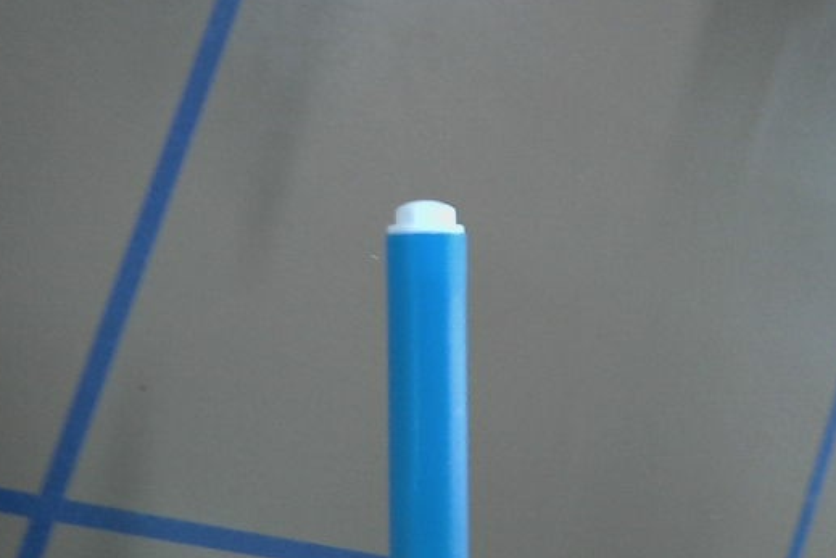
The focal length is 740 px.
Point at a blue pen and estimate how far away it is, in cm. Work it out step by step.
Pixel: (424, 236)
Edge pixels: (389, 412), (465, 411)
Apparent size = sqrt((465 - 389)^2 + (412 - 411)^2) = 76 px
Real size: about 1.3 cm
Distance from the camera = focal length * real size / apparent size = 740 * 1.3 / 76 = 12.7 cm
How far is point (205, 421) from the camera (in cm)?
32.9
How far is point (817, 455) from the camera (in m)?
0.445
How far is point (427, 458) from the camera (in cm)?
12.9
